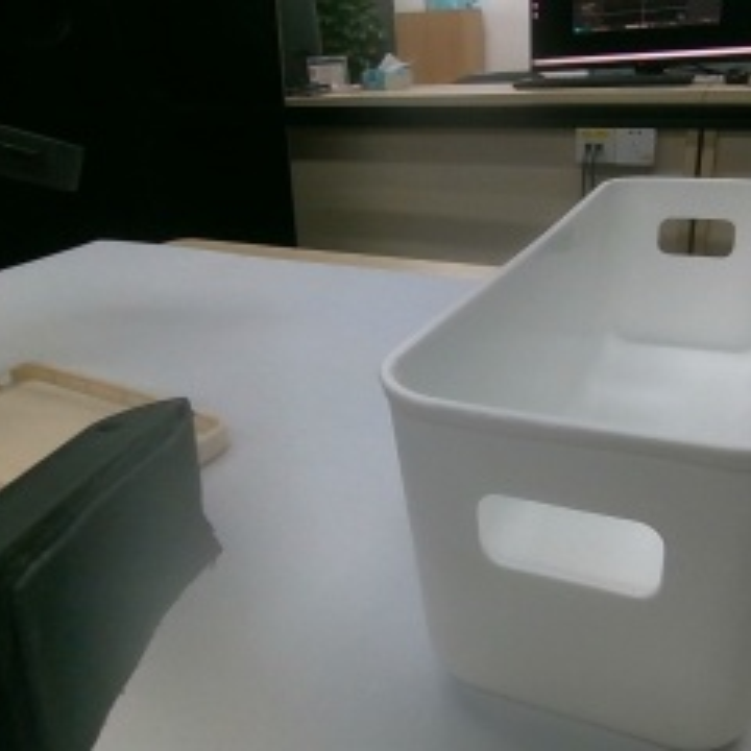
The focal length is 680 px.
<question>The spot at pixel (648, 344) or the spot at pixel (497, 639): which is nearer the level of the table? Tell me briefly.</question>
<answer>The spot at pixel (648, 344) is lower.</answer>
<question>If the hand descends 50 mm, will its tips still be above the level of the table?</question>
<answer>yes</answer>
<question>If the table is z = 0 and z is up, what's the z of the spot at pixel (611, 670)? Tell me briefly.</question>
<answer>It's 30 mm up.</answer>
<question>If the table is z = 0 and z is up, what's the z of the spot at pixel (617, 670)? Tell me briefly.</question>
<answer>Its height is 31 mm.</answer>
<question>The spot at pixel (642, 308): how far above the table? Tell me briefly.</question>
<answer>It's 19 mm up.</answer>
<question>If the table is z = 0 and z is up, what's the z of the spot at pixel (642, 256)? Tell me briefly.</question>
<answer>Its height is 49 mm.</answer>
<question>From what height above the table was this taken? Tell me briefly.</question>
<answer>It's 169 mm up.</answer>
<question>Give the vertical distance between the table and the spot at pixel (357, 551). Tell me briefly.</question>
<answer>It's 0 mm up.</answer>
